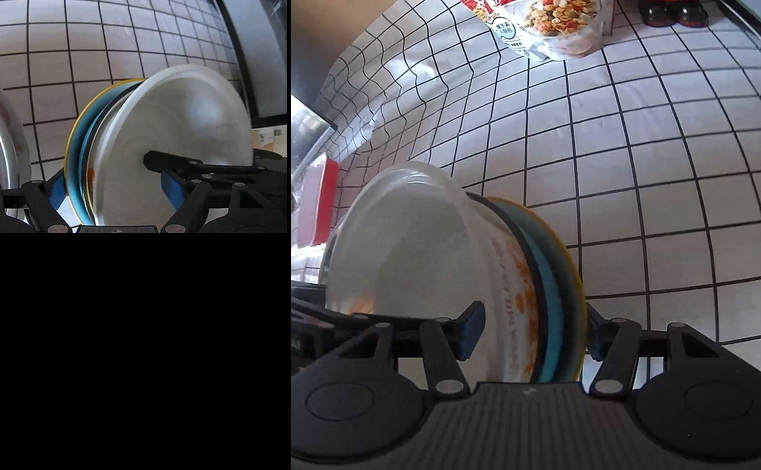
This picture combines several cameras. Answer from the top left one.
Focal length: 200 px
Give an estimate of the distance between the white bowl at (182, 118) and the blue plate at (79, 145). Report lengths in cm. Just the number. 9
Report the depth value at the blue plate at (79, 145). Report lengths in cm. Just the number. 12
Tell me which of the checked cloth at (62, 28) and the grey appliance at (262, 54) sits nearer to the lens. checked cloth
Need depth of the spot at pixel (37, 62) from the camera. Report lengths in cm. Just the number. 19
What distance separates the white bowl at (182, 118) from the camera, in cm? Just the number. 17
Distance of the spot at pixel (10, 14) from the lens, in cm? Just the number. 17
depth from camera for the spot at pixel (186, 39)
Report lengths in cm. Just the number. 33
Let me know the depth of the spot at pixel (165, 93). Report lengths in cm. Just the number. 15
